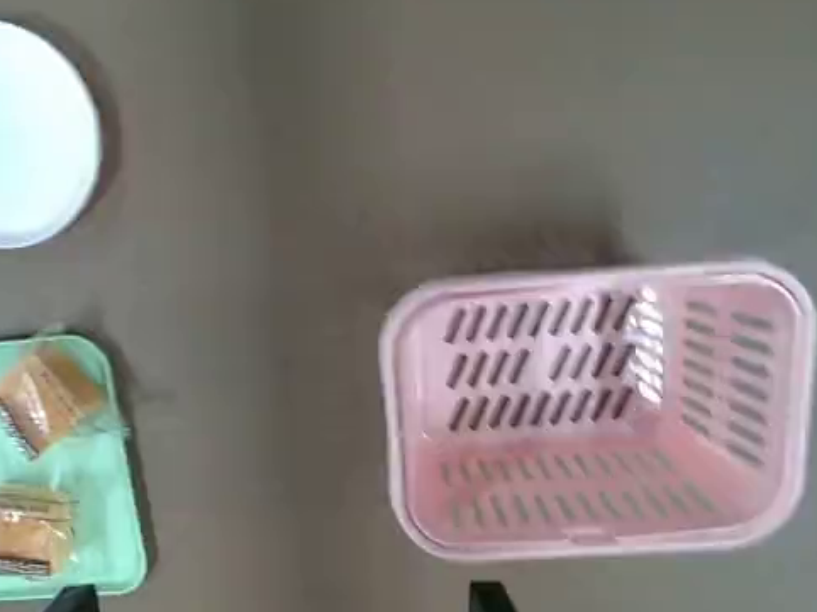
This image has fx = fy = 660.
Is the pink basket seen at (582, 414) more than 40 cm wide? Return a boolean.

false

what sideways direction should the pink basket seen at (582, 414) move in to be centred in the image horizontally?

left

